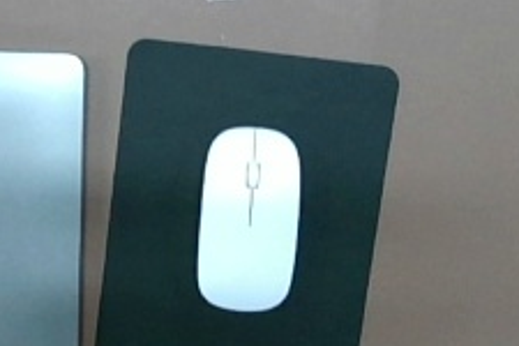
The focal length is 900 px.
1. The mouse length?
approx. 11.5 centimetres
2. Do you know how wide the mouse is?
approx. 5.8 centimetres
